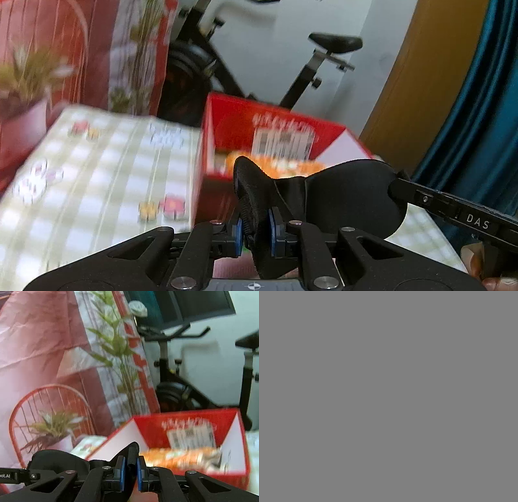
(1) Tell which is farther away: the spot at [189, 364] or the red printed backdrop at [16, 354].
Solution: the spot at [189, 364]
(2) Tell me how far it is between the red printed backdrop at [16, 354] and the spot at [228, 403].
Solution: ~1.410 meters
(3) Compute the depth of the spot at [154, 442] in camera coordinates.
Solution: ~0.486 meters
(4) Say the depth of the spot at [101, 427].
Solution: ~0.862 meters
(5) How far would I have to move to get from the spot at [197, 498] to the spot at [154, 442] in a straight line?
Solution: ~0.436 meters
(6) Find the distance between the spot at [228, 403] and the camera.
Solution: ~1.156 meters
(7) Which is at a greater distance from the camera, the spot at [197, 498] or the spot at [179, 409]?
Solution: the spot at [179, 409]
